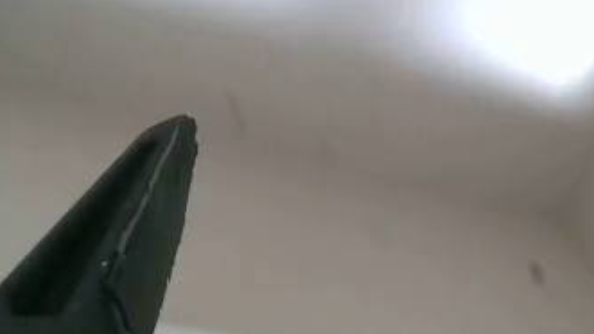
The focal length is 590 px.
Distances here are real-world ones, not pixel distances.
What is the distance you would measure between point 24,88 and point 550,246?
0.258 metres

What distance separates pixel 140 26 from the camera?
0.275 meters

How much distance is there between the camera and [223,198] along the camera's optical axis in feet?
0.814

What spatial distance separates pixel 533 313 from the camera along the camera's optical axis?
0.222m

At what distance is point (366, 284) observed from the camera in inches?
8.55

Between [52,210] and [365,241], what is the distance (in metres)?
0.115

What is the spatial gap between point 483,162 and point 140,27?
17.8cm

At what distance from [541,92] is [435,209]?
8.0 cm

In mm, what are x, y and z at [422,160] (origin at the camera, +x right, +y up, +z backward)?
(65, 3, -298)

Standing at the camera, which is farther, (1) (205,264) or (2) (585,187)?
(2) (585,187)

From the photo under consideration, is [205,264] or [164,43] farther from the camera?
[164,43]

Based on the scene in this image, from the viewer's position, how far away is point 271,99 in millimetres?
288

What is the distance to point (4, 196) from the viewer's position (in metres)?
0.216

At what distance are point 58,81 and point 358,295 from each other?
174 mm

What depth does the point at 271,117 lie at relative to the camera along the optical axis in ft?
0.957

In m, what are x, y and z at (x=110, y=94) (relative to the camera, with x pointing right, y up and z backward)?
(-0.086, 0.034, -0.289)

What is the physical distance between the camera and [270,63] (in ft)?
0.921

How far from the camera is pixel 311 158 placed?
0.982 feet

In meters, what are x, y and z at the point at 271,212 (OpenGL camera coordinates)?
(-0.010, -0.019, -0.246)

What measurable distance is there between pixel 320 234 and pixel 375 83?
85 mm
